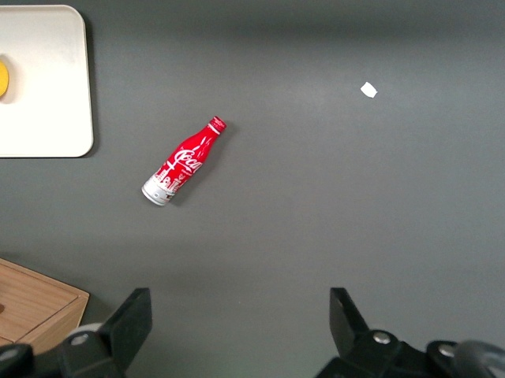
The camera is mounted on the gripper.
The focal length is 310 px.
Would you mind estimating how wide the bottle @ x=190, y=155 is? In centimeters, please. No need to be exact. I'd estimate 5 centimeters.
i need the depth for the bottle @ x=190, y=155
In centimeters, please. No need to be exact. Roughly 52 centimeters.
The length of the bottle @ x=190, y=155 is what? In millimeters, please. 187 millimeters, roughly.
